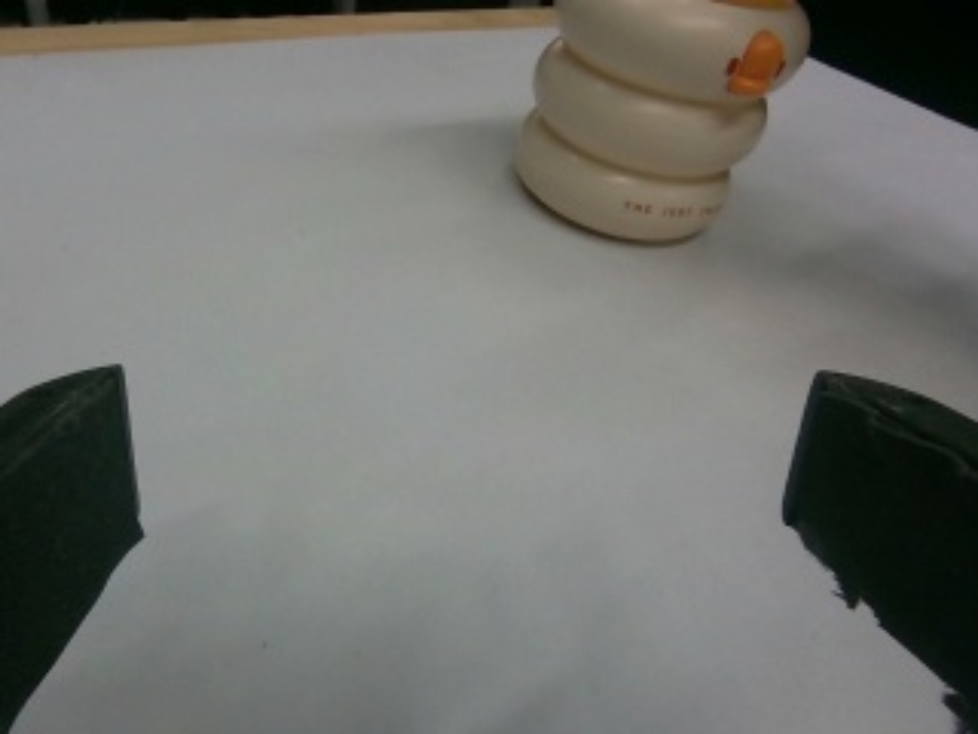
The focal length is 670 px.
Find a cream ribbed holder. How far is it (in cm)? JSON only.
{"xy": [661, 68], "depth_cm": 24.8}
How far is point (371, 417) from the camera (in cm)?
20.4
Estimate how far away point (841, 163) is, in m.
0.41
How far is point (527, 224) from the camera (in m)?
0.30
